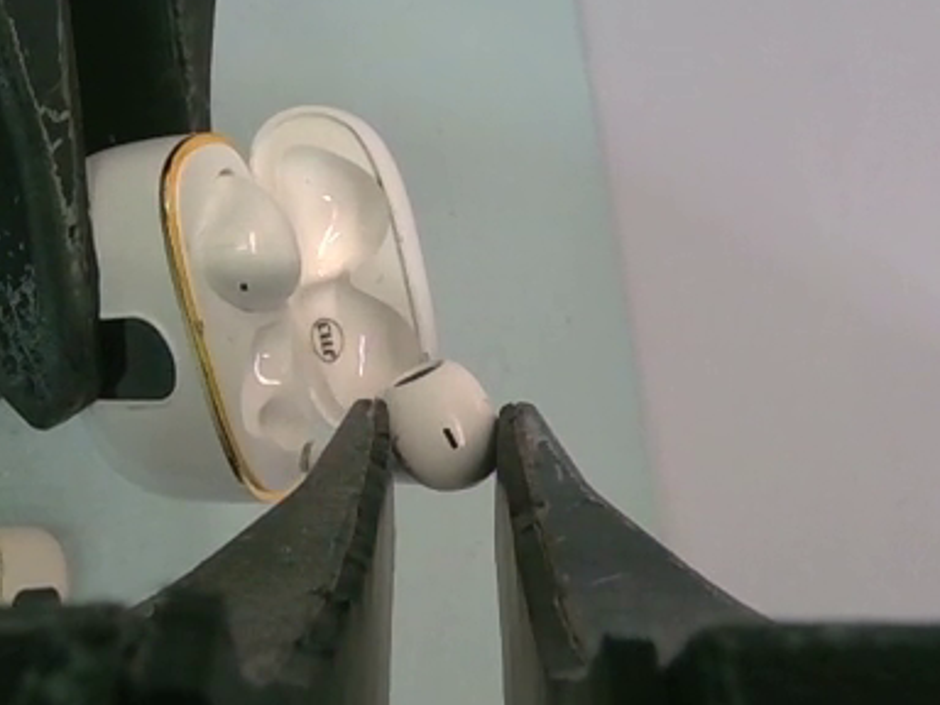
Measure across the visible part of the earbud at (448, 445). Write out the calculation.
Real span ≈ 1.7 cm
Edges: (430, 365), (458, 489)
Span in pixels = √((458 - 430)² + (489 - 365)²) = 127 px
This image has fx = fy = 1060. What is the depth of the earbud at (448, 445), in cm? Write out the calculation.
Distance = focal length · real span / span in pixels = 1060 · 1.7 / 127 = 14.2 cm
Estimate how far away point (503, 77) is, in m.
0.707
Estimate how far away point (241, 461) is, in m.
0.143
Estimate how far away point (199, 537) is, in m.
0.436
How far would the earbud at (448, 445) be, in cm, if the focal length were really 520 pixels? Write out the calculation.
Distance = focal length · real span / span in pixels = 520 · 1.7 / 127 = 7.0 cm
